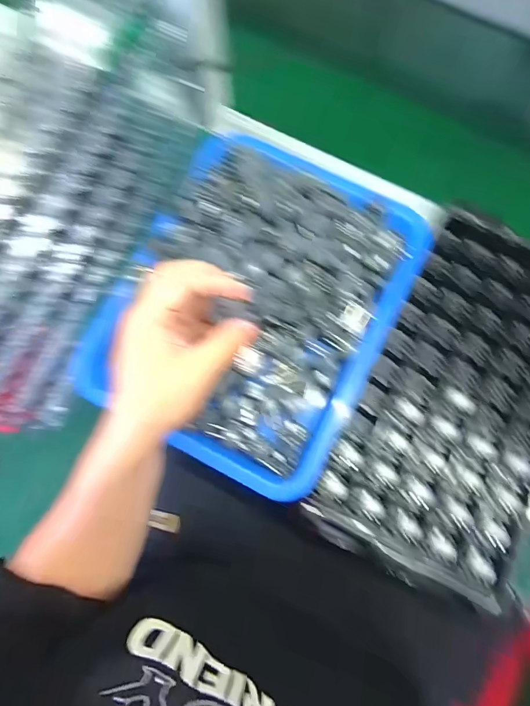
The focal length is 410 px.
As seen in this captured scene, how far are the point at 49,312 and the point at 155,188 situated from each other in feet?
0.513

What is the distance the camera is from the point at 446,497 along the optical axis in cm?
38.5

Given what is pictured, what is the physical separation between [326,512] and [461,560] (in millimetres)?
134

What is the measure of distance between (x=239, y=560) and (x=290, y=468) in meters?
0.135

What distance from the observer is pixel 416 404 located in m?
0.407

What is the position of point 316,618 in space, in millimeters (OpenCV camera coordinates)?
(52, 265, 411)

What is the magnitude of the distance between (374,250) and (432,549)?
0.952 ft

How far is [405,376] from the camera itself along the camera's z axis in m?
0.422

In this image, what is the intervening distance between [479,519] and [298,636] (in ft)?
0.688

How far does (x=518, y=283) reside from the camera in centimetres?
43.4

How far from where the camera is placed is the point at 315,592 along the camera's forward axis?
421 millimetres

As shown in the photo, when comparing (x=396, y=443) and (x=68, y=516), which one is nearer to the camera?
(x=68, y=516)

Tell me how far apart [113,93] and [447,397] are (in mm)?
409

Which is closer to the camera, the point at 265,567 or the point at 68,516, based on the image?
the point at 68,516

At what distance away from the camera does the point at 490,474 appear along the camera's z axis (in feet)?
1.288

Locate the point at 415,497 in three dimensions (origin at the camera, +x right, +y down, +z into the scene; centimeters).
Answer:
(14.1, 13.5, 38.5)

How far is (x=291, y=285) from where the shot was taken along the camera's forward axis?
39.8 centimetres

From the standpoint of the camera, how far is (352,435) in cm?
40.4

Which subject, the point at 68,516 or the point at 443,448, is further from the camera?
the point at 443,448

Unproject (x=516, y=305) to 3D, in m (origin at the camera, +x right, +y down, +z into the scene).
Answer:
(0.267, -0.050, 0.437)

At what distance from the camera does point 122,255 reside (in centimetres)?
40.4
